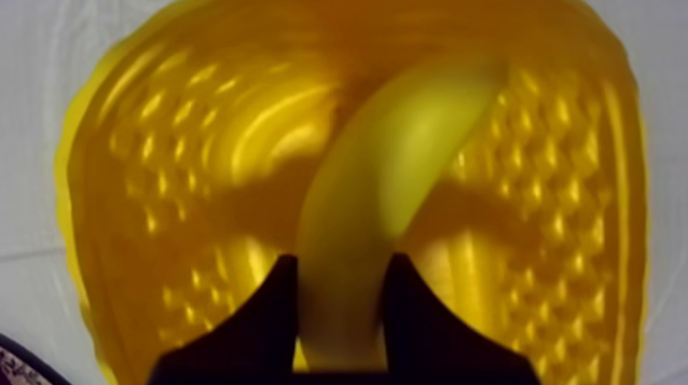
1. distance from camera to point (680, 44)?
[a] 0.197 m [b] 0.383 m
a
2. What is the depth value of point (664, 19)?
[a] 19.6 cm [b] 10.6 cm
a
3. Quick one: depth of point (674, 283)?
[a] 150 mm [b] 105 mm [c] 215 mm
c
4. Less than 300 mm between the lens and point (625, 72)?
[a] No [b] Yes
b
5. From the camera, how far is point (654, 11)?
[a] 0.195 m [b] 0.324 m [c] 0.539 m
a
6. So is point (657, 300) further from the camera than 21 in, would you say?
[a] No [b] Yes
a
